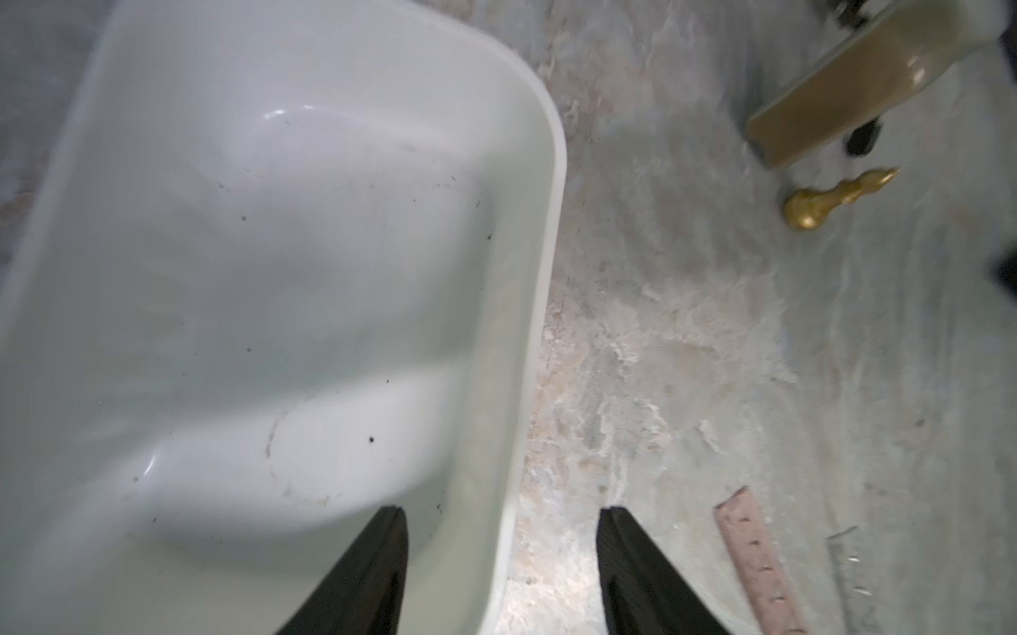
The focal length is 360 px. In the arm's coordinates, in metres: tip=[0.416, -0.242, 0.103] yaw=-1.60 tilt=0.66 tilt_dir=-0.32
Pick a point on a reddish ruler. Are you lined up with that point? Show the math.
Reddish ruler: at (736, 514)
Going straight down, the gripper lands at: (462, 456)
Offset right in the picture ≈ 0.174 m
Offset up in the picture ≈ -0.041 m
Picture right, in the arm's axes = (cos(yaw), sin(yaw)) = (cos(-1.60), sin(-1.60)) = (-0.029, -1.000)
Picture up, in the arm's axes = (-sin(yaw), cos(yaw)) = (1.000, -0.029)
Move = offset right × picture right + offset up × picture up = 0.174 × (-0.029, -1.000) + (-0.041) × (1.000, -0.029) = (-0.046, -0.173) m
Target = tip + move = (0.416, -0.242) + (-0.046, -0.173) = (0.370, -0.415) m
Length of the move = √((-0.046)² + (-0.173)²) = 0.179 m
Lined up (within 0.02 m)? 0.179 ≥ 0.02, so no
